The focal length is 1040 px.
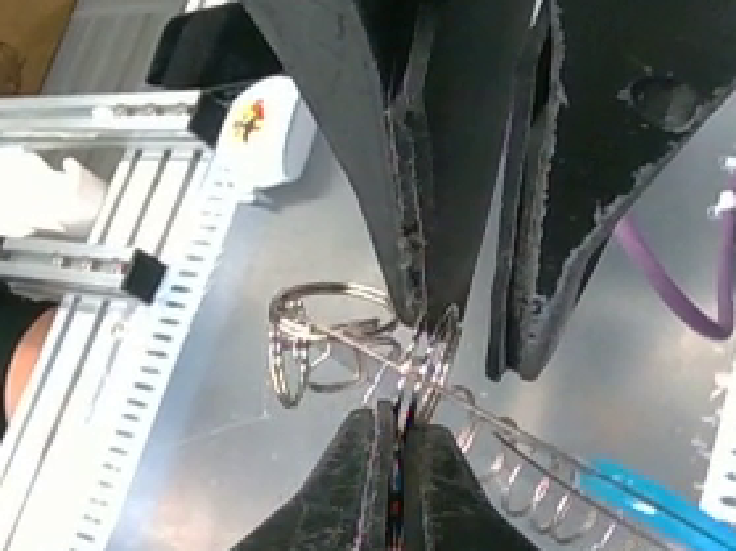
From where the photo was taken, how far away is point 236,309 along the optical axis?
2.079 feet

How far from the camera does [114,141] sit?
2.445 feet

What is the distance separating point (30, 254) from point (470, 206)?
2.010 feet

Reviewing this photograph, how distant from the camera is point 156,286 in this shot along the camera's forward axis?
2.205 feet

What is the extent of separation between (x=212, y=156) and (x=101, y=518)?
0.245m

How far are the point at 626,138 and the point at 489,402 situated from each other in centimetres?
42.3

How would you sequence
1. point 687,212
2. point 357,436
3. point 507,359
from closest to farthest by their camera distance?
1. point 357,436
2. point 507,359
3. point 687,212

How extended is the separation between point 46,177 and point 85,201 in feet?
0.199

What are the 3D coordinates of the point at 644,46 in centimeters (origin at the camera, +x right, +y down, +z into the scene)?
(2.3, -1.9, 8.5)

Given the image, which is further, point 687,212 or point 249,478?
point 249,478

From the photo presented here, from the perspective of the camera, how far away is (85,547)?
621 mm

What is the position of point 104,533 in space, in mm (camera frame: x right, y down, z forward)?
(-157, 155, 618)

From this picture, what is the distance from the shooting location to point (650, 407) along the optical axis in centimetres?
47.2

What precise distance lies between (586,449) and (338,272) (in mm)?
190

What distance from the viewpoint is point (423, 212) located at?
0.448 feet

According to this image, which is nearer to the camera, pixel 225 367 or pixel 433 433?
pixel 433 433

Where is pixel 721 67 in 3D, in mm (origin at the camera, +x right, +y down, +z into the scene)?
(29, -17, 83)

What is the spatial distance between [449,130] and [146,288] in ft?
1.805

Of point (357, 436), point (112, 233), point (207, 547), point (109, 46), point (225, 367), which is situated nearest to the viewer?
point (357, 436)

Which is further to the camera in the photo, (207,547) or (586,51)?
(207,547)

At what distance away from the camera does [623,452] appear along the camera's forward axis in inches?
18.46

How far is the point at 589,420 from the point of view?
0.485 m

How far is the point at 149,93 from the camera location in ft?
2.376
